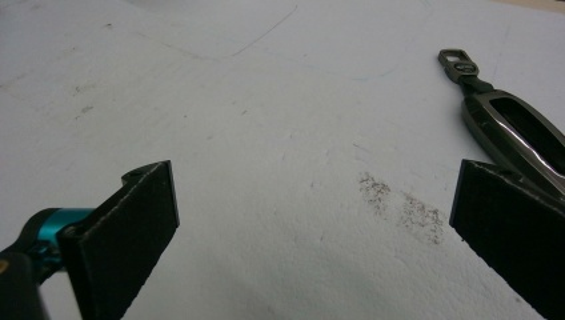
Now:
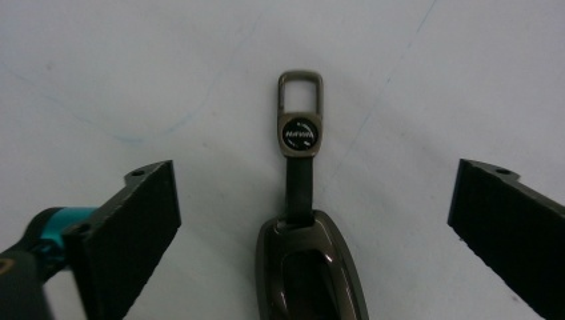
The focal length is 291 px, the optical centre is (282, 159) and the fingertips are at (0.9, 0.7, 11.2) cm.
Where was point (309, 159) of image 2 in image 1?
[474, 76]
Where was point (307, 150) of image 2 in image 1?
[471, 72]
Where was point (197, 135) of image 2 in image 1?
[399, 77]
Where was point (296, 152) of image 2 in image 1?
[466, 73]
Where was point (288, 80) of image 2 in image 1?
[445, 53]
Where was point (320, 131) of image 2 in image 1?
[475, 66]
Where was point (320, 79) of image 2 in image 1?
[463, 51]
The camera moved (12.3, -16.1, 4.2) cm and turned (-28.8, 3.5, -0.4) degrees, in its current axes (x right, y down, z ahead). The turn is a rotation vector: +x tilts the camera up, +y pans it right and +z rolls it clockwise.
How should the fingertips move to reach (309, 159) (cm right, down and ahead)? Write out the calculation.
Same point in image 1: (474, 76)
Lens distortion: small
With the camera's turn undone = (474, 76) rotated by (28.8, -3.5, 0.4) degrees = (510, -117)
Disparity in y = -117 - 159 = -276 px
Pixels from centre = -117 - 159 = -276 px
Depth = (focal length × move down - pixels from centre × move ahead) / disparity = (291 × (-16.1) - (-276) × 4.2) / (-276) = (-4685.1 - (-1159.2)) / (-276) = -3525.9 / (-276) = 12.8 cm
Right of the camera = (x - centre x) × depth / focal length = (309 - 282) × 12.8 / 291 = 1.2 cm
Down from the camera = (y - centre y) × depth / focal length = (159 - 159) × 12.8 / 291 = 0.0 cm
Offset = (right, down, depth) - fingertips = (1.2, 0.0, 12.8) - (0.9, 0.7, 11.2) = (0.3, -0.7, 1.6) cm
Between the fingers? no
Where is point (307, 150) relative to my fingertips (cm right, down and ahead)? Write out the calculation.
Same point in image 1: (471, 72)
Lens distortion: small
With the camera's turn undone = (471, 72) rotated by (28.8, -3.5, 0.4) degrees = (508, -124)
Disparity in y = -124 - 150 = -274 px
Pixels from centre = -124 - 159 = -283 px
Depth = (focal length × move down - pixels from centre × move ahead) / disparity = (291 × (-16.1) - (-283) × 4.2) / (-274) = (-4685.1 - (-1188.6)) / (-274) = -3496.5 / (-274) = 12.8 cm
Right of the camera = (x - centre x) × depth / focal length = (307 - 282) × 12.8 / 291 = 1.1 cm
Down from the camera = (y - centre y) × depth / focal length = (150 - 159) × 12.8 / 291 = -0.4 cm
Offset = (right, down, depth) - fingertips = (1.1, -0.4, 12.8) - (0.9, 0.7, 11.2) = (0.2, -1.1, 1.6) cm
Between the fingers? no
